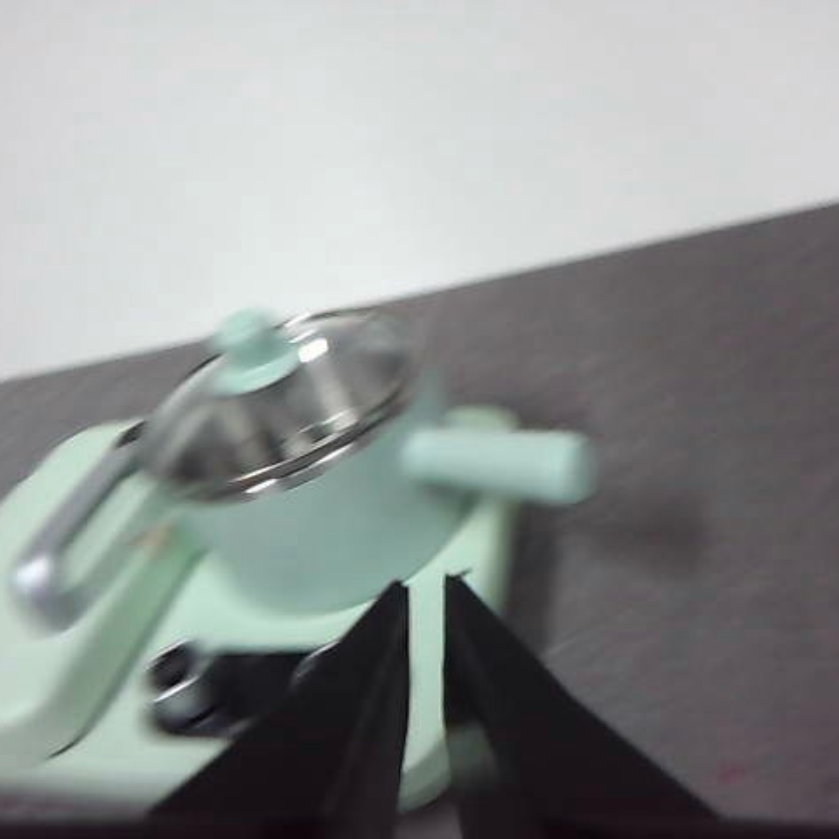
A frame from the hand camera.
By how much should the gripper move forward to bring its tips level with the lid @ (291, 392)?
0.270 m
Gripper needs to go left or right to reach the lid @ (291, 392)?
Left
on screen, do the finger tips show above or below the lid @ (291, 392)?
Below
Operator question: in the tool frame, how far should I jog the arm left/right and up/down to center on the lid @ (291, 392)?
Left by 0.067 m, then down by 0.060 m
